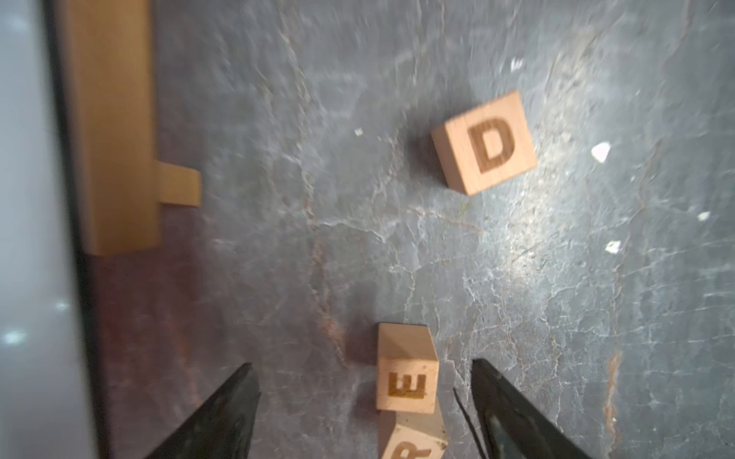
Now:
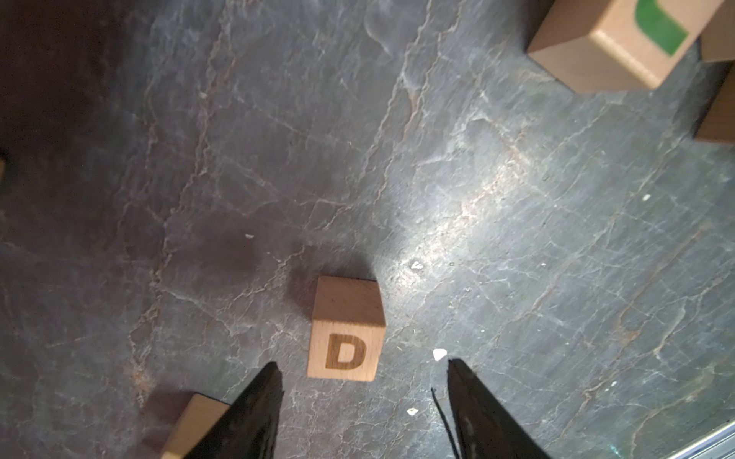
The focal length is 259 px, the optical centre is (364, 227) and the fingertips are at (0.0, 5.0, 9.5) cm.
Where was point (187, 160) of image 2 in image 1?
[294, 96]
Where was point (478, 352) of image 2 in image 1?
[650, 123]
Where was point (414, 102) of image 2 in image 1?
out of view
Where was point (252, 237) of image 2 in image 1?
[361, 131]
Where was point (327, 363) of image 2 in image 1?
[480, 167]
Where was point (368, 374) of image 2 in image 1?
[528, 157]
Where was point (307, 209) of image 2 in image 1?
[391, 75]
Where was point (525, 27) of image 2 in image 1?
out of view
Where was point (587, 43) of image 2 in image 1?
out of view
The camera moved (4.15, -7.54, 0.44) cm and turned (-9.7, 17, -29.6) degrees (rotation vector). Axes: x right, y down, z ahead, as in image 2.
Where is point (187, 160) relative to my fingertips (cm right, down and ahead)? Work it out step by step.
In image 1: (294, 96)
Lens distortion: small
Corrected for the turn = (294, 96) rotated by (9.7, -17, 29.6) degrees = (300, -25)
Disparity in y = -25 − 160 = -185 px
Pixels from centre = -25 − 227 = -252 px
Depth = (focal length × move down − pixels from centre × move ahead) ÷ disparity = (259 × (-7.54) − (-252) × 0.44) ÷ (-185) = (-1952.86 − (-110.88)) ÷ (-185) = -1841.98 ÷ (-185) = 10.0 cm
Right of the camera ≈ -6.8 cm
Down from the camera ≈ -2.4 cm
From the fingertips = (right, down, depth) − fingertips = (-6.8, -2.4, 10.0) − (0.0, 5.0, 9.5) = (-6.8, -7.4, 0.5) cm
Between the fingers? no
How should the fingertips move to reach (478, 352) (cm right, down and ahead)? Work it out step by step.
In image 1: (650, 123)
Lens distortion: small, but non-square pixels can throw off triangulation
Depth ≈ 15.3 cm
Right of the camera ≈ 6.7 cm
Down from the camera ≈ 7.0 cm
From the fingertips = (right, down, depth) − fingertips = (6.7, 7.0, 15.3) − (0.0, 5.0, 9.5) = (6.7, 2.0, 5.8) cm
Between the fingers? no
